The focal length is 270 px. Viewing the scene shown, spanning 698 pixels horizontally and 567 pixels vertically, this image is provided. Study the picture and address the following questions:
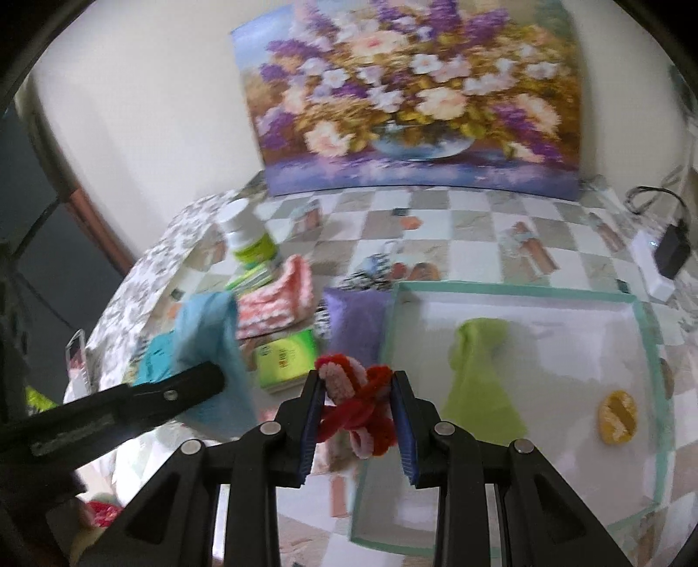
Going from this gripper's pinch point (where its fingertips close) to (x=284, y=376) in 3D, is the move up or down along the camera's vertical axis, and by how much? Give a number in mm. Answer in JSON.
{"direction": "down", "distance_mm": 27}

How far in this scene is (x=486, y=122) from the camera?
30.5cm

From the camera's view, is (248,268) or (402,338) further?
(248,268)

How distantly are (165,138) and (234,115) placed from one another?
28.2cm

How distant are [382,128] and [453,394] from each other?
0.40 meters

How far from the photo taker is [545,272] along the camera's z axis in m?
0.26

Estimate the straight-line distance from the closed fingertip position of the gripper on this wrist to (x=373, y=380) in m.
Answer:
0.02

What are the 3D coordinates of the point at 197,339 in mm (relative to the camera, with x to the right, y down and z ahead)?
(-79, 16, 118)

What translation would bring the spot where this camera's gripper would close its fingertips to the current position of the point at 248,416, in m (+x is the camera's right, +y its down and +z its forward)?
(-0.059, 0.024, 0.002)

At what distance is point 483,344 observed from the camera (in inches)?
6.98

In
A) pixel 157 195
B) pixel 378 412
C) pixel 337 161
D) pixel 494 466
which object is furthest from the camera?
pixel 157 195

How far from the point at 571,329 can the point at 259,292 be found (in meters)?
0.35

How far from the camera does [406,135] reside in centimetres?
36.4

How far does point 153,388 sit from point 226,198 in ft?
2.10

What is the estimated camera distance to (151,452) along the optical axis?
22.6cm

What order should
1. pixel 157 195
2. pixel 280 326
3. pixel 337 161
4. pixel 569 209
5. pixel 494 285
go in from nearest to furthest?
pixel 494 285
pixel 280 326
pixel 569 209
pixel 337 161
pixel 157 195

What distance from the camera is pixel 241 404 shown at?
0.13 metres

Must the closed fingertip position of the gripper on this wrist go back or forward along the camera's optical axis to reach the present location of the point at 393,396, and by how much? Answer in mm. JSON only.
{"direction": "back", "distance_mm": 23}

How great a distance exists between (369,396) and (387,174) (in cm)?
41.1

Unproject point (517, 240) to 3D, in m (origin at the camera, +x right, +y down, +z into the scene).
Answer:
(0.212, -0.087, 0.294)

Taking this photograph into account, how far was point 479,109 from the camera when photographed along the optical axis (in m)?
0.29

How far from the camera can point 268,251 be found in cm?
34.1

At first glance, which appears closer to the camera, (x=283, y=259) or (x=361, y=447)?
(x=361, y=447)

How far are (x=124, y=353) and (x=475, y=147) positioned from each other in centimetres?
69.2

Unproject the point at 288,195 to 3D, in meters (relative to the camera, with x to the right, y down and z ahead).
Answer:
(-0.134, -0.229, 0.503)

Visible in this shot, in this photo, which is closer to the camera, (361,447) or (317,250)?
(361,447)

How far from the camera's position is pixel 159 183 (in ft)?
2.17
